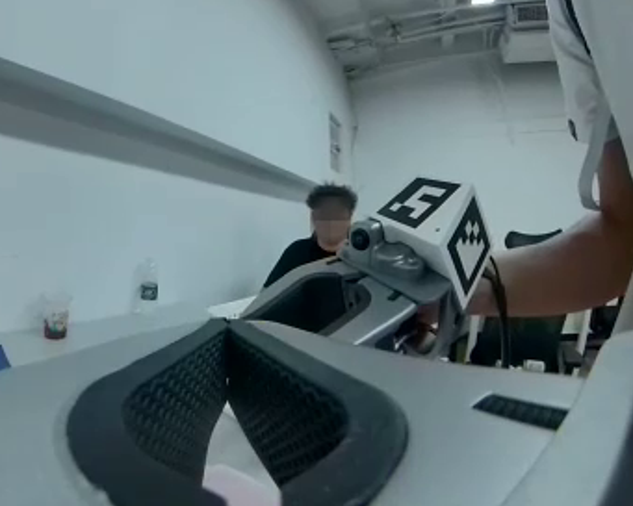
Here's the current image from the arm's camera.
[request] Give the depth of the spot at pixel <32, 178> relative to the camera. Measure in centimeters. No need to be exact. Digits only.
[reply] 49
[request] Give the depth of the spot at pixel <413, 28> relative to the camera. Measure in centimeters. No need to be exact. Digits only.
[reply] 225
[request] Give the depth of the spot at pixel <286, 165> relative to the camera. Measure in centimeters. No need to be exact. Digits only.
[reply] 162
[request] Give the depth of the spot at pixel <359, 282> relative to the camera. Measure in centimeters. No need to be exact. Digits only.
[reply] 22
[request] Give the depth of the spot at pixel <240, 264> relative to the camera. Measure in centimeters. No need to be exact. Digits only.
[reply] 155
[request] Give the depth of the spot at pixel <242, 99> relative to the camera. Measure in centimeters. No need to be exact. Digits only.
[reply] 115
